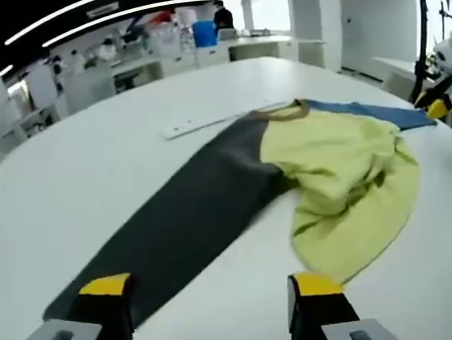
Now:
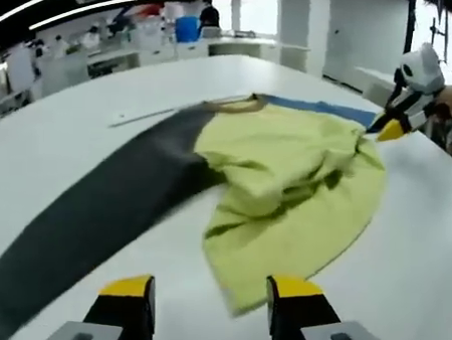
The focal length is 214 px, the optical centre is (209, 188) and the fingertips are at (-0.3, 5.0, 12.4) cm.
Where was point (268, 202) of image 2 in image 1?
[340, 203]
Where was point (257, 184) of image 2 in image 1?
[330, 188]
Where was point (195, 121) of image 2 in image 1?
[251, 130]
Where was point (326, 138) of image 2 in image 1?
[370, 140]
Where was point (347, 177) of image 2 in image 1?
[389, 175]
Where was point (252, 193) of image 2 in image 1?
[329, 196]
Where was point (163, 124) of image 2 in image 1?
[223, 135]
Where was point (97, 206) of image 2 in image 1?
[182, 219]
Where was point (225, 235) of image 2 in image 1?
[307, 232]
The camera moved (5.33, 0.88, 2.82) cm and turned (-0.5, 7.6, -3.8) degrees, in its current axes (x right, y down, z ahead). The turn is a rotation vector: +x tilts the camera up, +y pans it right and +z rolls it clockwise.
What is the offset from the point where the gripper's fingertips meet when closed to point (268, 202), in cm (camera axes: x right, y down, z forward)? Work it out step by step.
Same point in image 1: (340, 203)
Lens distortion: too large to triangulate
Estimated depth ≈ 16.8 cm
Right of the camera ≈ 4.8 cm
Down from the camera ≈ 1.1 cm
From the fingertips = (right, down, depth) - fingertips = (4.8, 1.1, 16.8) - (-0.3, 5.0, 12.4) = (5.1, -3.9, 4.4) cm
Between the fingers? no
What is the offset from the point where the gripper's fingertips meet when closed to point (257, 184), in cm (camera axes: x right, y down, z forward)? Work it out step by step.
Same point in image 1: (330, 188)
Lens distortion: too large to triangulate
Estimated depth ≈ 17.2 cm
Right of the camera = (x - centre x) * depth / focal length = (257 - 209) * 17.2 / 214 = 3.9 cm
Down from the camera = (y - centre y) * depth / focal length = (184 - 188) * 17.2 / 214 = -0.3 cm
From the fingertips = (right, down, depth) - fingertips = (3.9, -0.3, 17.2) - (-0.3, 5.0, 12.4) = (4.2, -5.3, 4.8) cm
Between the fingers? no
